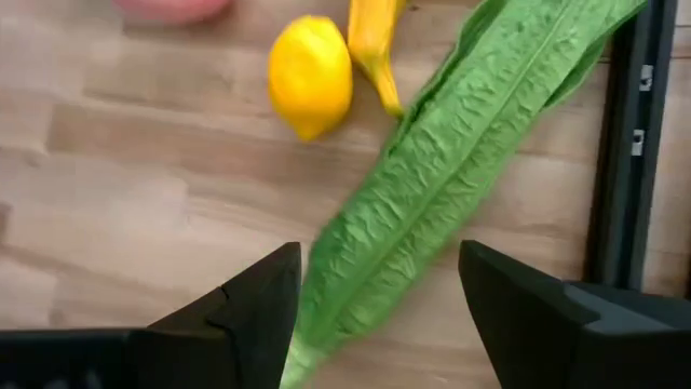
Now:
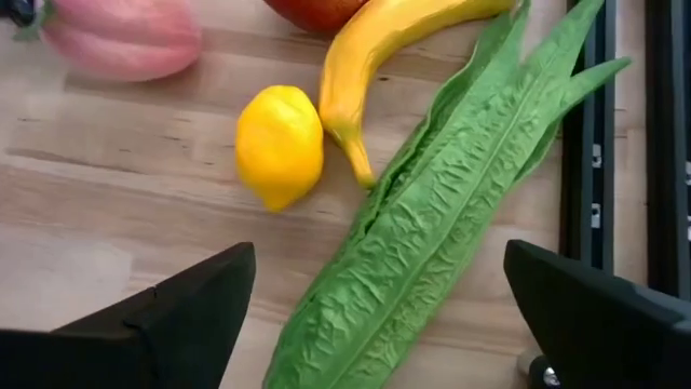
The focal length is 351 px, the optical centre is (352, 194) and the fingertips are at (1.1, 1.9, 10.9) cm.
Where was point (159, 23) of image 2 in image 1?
out of view
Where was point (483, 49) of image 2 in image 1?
out of view
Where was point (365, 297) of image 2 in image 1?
[386, 215]
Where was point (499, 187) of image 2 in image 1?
[526, 111]
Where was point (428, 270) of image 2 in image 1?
[447, 191]
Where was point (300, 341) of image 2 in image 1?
[327, 253]
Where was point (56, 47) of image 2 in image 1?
out of view
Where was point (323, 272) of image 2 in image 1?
[350, 196]
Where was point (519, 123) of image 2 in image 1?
[554, 43]
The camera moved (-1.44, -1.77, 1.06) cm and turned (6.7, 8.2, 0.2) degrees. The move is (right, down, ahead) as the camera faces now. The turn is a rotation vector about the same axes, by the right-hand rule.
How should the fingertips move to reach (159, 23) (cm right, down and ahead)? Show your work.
In image 1: out of view, so can't triangulate
Estimated depth ~ 19.1 cm
Right of the camera ~ -10.7 cm
Down from the camera ~ -9.5 cm
Offset = (right, down, depth) - fingertips = (-10.7, -9.5, 19.1) - (1.1, 1.9, 10.9) = (-11.8, -11.4, 8.2) cm
Is that point where the fingertips would close? no
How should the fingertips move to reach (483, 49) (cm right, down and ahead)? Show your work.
In image 1: out of view, so can't triangulate
Estimated depth ~ 22.1 cm
Right of the camera = (x - centre x) * depth / focal length = (483 - 352) * 22.1 / 351 = 8.2 cm
Down from the camera = (y - centre y) * depth / focal length = (49 - 194) * 22.1 / 351 = -9.1 cm
Offset = (right, down, depth) - fingertips = (8.2, -9.1, 22.1) - (1.1, 1.9, 10.9) = (7.1, -11.0, 11.2) cm
Is that point where the fingertips would close? no
